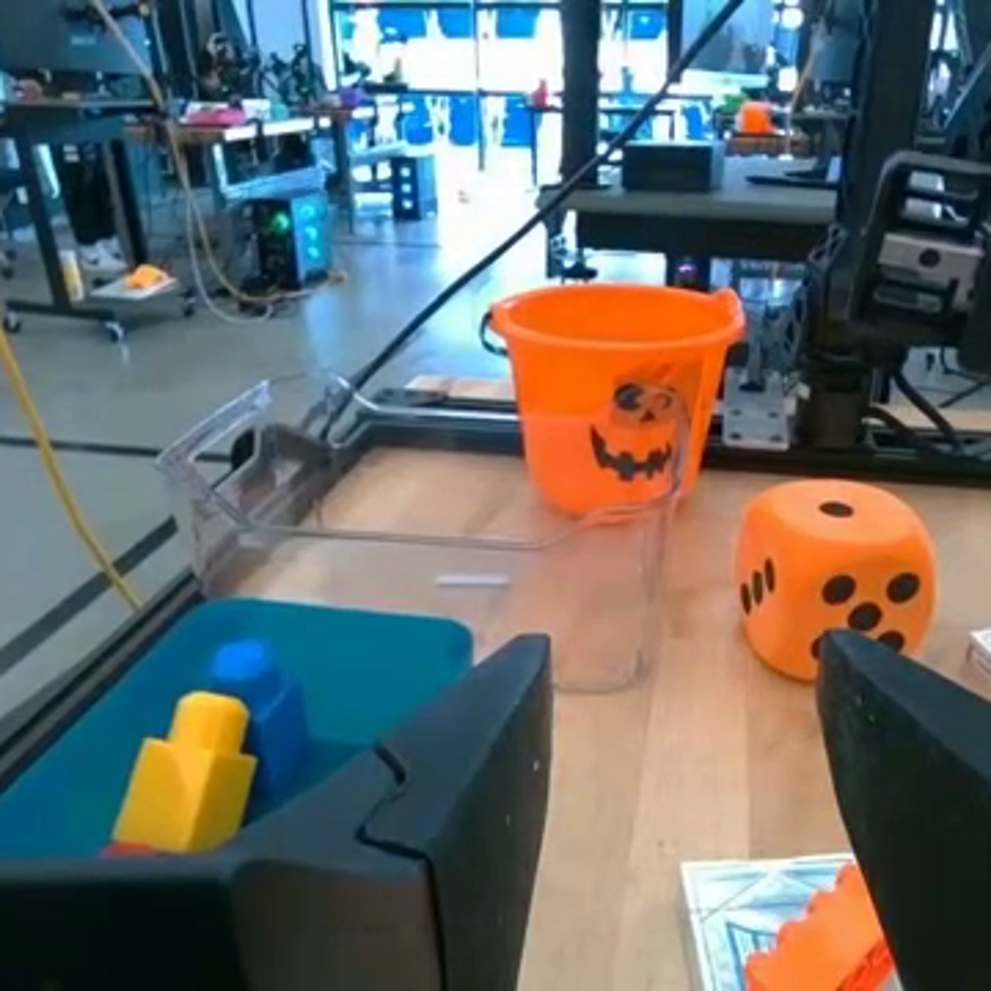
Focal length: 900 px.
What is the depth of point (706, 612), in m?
0.51
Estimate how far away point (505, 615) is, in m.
0.50
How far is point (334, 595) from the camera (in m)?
0.52
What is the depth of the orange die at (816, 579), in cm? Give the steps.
True size ≈ 9.7 cm
Edge pixels: (739, 589), (933, 565)
Size in pixels = √((933 − 739)² + (589 − 565)²) = 195 px
Distance from the camera = focal length × true size ÷ size in pixels = 900 × 9.7 ÷ 195 = 44.8 cm
